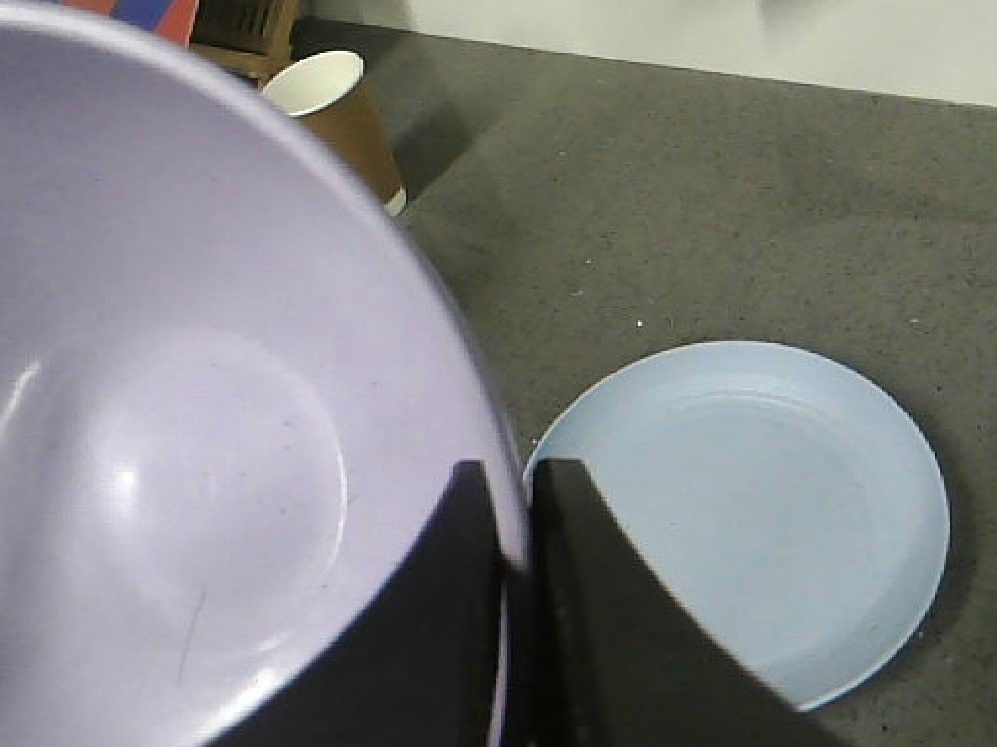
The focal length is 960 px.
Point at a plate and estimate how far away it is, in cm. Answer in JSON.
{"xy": [771, 484], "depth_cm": 52.6}
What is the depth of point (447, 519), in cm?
9.8
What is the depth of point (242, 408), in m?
0.167
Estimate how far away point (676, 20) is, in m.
0.829
